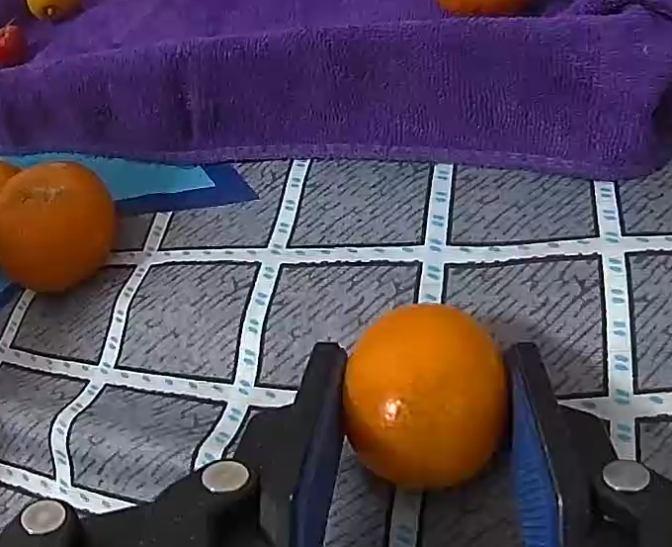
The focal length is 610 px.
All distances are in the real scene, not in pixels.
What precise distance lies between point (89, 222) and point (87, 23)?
16.9 cm

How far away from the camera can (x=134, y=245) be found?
0.589 feet

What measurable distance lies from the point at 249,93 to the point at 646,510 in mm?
146

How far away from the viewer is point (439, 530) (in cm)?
10.9

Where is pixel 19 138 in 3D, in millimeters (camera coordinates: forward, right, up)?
(218, -129, 50)

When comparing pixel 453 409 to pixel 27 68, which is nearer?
pixel 453 409

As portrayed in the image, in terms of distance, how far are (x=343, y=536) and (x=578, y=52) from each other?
12.0 cm

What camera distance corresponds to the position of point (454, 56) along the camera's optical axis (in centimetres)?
14.2

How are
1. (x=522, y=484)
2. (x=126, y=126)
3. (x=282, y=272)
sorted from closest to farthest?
(x=522, y=484) → (x=282, y=272) → (x=126, y=126)

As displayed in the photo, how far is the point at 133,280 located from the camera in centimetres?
17.0

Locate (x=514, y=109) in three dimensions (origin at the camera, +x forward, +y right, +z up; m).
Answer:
(0.144, 0.044, 0.041)

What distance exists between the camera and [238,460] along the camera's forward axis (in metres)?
0.09

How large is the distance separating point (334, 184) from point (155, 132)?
6.4 cm

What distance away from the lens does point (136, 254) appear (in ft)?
0.58

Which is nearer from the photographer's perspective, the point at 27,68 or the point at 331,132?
the point at 331,132

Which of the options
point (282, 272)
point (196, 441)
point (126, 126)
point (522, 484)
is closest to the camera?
point (522, 484)

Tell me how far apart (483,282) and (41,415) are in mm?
120

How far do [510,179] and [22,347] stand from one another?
0.15 meters

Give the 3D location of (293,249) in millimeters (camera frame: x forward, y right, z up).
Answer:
(161, -11, 6)

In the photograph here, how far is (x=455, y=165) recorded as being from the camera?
6.36 inches

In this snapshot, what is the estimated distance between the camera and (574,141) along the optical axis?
0.14 meters

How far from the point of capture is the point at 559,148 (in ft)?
0.47
